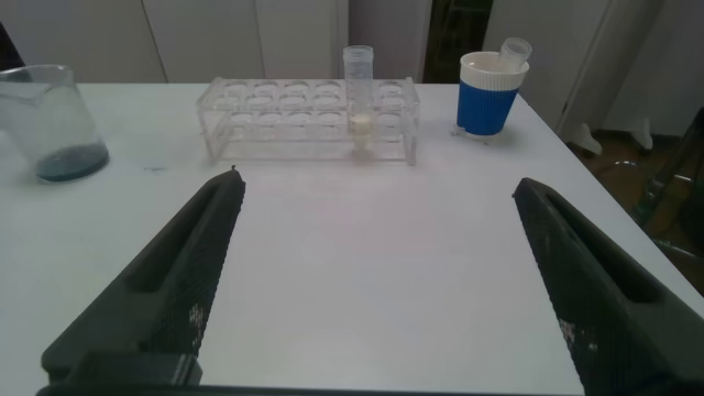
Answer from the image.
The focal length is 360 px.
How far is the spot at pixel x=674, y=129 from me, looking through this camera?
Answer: Roughly 1.72m.
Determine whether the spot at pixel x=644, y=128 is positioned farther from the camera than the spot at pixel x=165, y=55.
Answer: Yes.
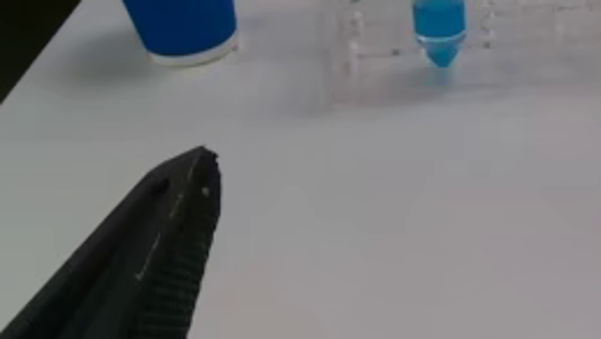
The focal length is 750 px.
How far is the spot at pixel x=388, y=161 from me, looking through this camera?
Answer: Roughly 0.37m.
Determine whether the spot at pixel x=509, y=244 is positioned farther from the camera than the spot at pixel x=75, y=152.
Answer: No.
